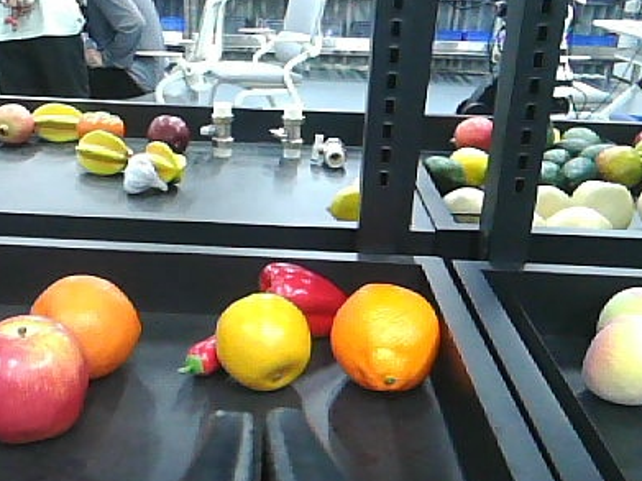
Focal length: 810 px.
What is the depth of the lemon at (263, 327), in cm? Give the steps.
Real size: about 8.4 cm
Edge pixels: (263, 293), (263, 389)
Size in the image = 389 - 293 = 96 px
Distance from the camera = focal length * real size / size in the image = 810 * 8.4 / 96 = 70.9 cm
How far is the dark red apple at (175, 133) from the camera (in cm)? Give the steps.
Real size: about 7.3 cm
Edge pixels: (152, 122), (189, 140)
Size in the image = sqrt((189 - 152)^2 + (140 - 122)^2) = 41 px
Distance from the camera = focal length * real size / size in the image = 810 * 7.3 / 41 = 144.2 cm
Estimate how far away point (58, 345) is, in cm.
61.4
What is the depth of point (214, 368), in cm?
73.1
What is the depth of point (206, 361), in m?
0.723
